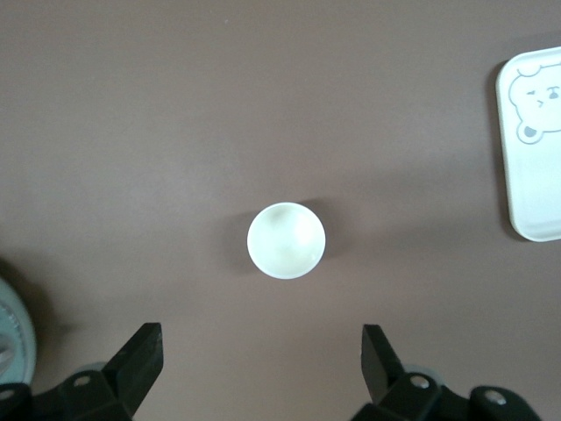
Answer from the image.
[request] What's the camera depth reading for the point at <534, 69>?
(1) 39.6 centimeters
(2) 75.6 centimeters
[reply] 1
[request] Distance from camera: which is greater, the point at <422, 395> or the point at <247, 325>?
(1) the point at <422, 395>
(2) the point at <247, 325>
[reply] 2
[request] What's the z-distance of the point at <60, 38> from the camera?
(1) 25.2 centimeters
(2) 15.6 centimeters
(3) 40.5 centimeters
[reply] 3
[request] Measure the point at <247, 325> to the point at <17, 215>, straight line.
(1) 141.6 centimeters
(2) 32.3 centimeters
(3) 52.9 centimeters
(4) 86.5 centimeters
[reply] 2
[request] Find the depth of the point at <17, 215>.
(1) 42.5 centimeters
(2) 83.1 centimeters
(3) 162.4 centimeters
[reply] 1
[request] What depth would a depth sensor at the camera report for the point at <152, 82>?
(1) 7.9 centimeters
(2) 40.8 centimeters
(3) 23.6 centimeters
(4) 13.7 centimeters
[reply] 2
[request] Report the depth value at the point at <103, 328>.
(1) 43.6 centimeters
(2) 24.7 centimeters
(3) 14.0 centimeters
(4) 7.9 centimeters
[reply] 1
